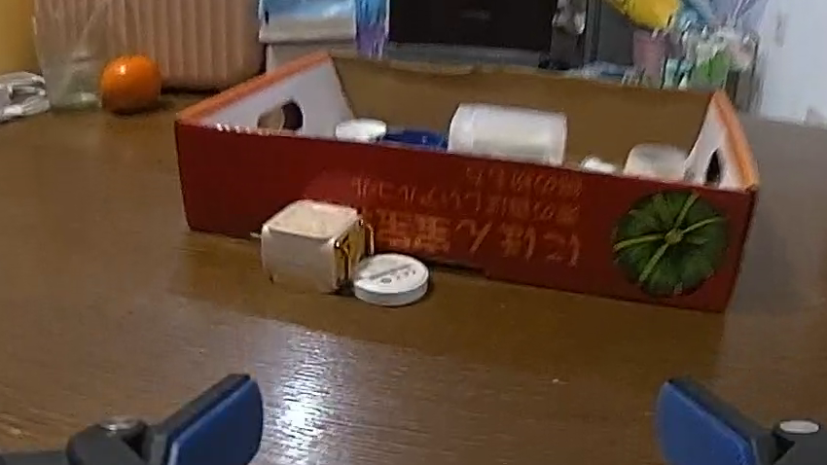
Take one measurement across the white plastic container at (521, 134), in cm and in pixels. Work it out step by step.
Real span ~ 8.3 cm
Opposite edges: (451, 125), (566, 140)
Apparent span = sqrt((566 - 451)**2 + (140 - 125)**2) = 116 px
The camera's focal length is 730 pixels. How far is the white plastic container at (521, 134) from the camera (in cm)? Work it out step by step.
Distance = focal length * real span / apparent span = 730 * 8.3 / 116 = 52.2 cm
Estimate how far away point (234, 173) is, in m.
0.40
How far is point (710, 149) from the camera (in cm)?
48.7
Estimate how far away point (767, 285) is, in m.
0.39
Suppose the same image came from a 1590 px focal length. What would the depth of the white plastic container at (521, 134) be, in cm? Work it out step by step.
Distance = focal length * real span / apparent span = 1590 * 8.3 / 116 = 113.8 cm
